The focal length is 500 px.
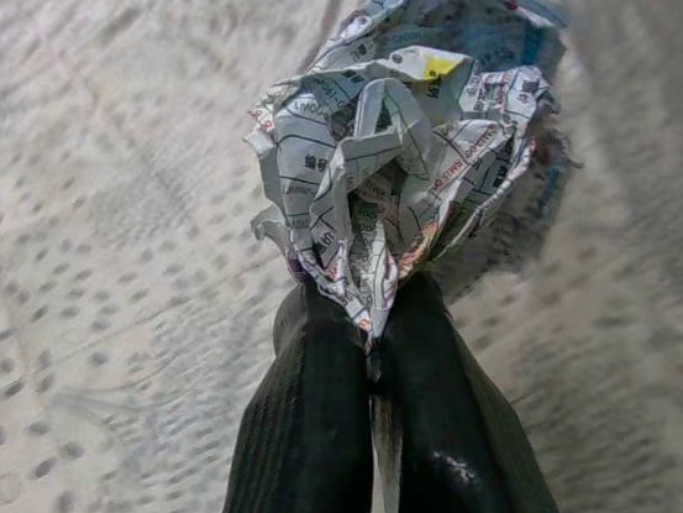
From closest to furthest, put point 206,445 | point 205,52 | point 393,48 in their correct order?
point 393,48
point 206,445
point 205,52

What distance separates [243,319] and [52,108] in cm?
24.8

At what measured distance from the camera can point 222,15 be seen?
468 millimetres

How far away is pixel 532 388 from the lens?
217mm

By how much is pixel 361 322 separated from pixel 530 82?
0.188 ft

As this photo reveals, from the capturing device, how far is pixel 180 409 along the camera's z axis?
0.21 metres

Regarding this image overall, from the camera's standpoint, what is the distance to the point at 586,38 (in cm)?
44.9

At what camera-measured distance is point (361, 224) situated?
0.08 meters

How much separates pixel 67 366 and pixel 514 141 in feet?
0.69

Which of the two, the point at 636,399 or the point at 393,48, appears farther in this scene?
the point at 636,399

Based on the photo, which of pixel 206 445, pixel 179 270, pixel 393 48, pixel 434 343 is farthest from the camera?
pixel 179 270

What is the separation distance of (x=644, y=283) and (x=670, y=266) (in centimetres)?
2.2

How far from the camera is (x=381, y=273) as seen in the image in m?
0.08

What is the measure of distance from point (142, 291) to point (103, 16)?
13.67 inches

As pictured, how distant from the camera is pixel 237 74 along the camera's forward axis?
394mm

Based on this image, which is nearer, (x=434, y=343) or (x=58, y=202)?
(x=434, y=343)

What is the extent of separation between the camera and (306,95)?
0.08m

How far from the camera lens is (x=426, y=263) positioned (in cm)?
8.5

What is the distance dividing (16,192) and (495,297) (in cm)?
28.3

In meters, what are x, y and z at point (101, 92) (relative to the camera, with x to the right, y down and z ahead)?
(-0.182, -0.124, 0.376)

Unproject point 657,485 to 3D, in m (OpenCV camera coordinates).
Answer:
(0.118, 0.086, 0.192)

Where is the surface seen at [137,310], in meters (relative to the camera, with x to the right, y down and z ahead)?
(-0.099, 0.026, 0.239)
